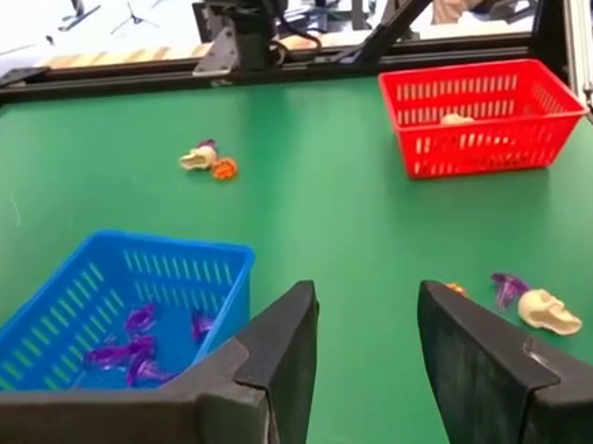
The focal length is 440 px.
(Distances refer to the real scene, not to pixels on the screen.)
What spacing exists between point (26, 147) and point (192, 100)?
19.6cm

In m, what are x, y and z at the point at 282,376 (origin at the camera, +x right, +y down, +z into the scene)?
(-0.002, 0.023, 0.067)

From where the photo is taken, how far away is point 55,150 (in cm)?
50.7

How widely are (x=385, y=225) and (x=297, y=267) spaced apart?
3.07 inches

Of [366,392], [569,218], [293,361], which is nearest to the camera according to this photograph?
[293,361]

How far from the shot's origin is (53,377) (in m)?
0.251

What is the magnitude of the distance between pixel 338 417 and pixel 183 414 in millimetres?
210

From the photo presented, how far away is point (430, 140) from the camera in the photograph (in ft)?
1.145

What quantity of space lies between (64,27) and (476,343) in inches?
163.01

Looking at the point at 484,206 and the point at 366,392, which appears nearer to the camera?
the point at 366,392

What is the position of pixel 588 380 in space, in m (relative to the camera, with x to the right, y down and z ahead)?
(0.040, 0.022, 0.057)

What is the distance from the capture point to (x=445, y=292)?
95 mm

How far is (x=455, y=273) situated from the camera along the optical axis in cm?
29.4

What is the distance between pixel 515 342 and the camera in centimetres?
7.0

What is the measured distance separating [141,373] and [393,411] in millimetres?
144

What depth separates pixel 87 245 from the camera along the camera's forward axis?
278 mm

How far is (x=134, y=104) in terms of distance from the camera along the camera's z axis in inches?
22.87

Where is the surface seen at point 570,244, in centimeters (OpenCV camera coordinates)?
(19.4, 1.6, 29.9)

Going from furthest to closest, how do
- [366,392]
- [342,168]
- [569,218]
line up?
[342,168], [569,218], [366,392]

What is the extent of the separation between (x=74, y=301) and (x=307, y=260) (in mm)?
151

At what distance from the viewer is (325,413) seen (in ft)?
0.748

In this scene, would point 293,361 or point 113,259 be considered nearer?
point 293,361

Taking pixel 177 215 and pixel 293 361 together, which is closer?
pixel 293 361
